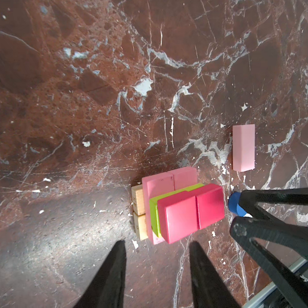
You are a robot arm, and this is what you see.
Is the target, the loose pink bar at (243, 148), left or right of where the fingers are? right
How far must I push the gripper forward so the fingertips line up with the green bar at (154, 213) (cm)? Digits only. 5.1
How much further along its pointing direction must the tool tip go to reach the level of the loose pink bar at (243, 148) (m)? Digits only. 0.152
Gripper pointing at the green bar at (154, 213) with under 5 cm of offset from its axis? Yep
